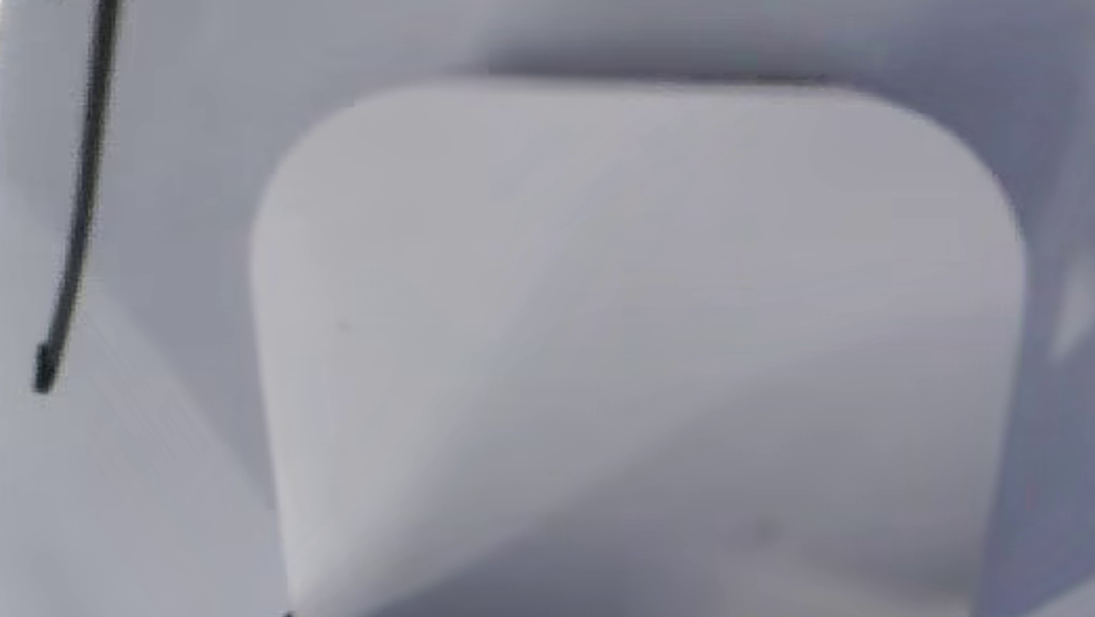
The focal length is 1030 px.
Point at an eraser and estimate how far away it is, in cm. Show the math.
Location: (645, 437)
Endpoints: (282, 529), (984, 529)
Size in the image = 984 - 282 = 702 px
True size ≈ 6.2 cm
Depth = focal length × true size / size in the image = 1030 × 6.2 / 702 = 9.1 cm
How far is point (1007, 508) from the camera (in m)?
0.134
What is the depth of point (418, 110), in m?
0.077
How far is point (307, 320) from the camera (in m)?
0.083
